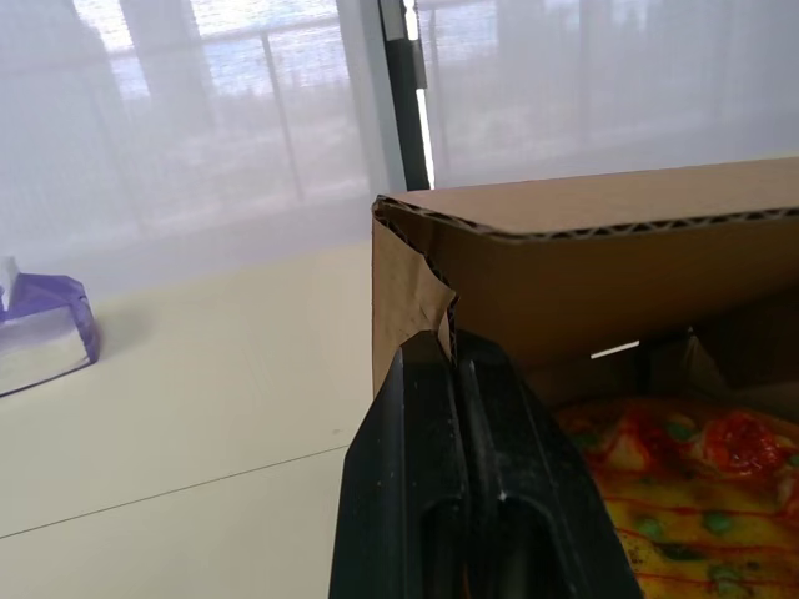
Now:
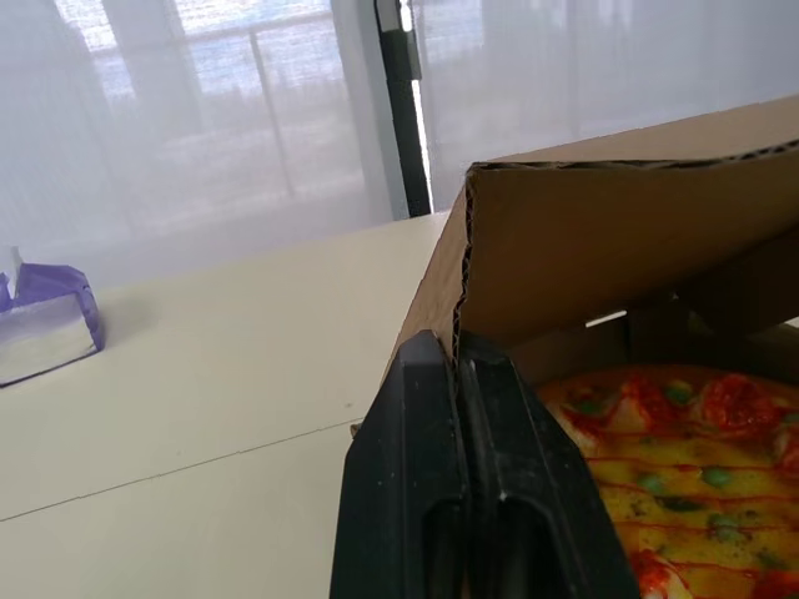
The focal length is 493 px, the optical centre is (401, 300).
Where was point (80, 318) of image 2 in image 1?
[74, 331]
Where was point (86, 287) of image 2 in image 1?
[83, 298]
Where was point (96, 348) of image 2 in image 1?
[90, 360]
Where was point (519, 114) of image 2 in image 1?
[531, 118]
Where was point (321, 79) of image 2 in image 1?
[331, 80]
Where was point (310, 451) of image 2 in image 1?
[297, 483]
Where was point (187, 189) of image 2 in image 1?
[192, 192]
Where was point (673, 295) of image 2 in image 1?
[685, 328]
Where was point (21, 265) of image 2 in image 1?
[18, 275]
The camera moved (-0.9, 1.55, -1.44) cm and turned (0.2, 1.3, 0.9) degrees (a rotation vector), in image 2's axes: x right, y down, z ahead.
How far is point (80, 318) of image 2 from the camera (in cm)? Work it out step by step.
Same point in image 1: (74, 331)
Lens distortion: small
Without the rotation = (74, 331) rotated by (-0.2, -1.3, -0.9) degrees = (58, 339)
Shift in x = 58 - 80 = -22 px
Pixels from centre = 58 - 401 = -343 px
Depth = (focal length · move right - pixels from centre · move ahead) / shift = (493 · (-0.9) - (-343) · (-1.44)) / (-22) = (-443.7 - 493.92) / (-22) = -937.62 / (-22) = 42.6 cm
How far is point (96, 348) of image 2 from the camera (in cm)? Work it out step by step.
Same point in image 1: (90, 360)
Lens distortion: small
Without the rotation = (90, 360) rotated by (-0.2, -1.3, -0.9) degrees = (75, 368)
Shift in x = 75 - 96 = -21 px
Pixels from centre = 75 - 401 = -326 px
Depth = (focal length · move right - pixels from centre · move ahead) / shift = (493 · (-0.9) - (-326) · (-1.44)) / (-21) = (-443.7 - 469.44) / (-21) = -913.14 / (-21) = 43.5 cm
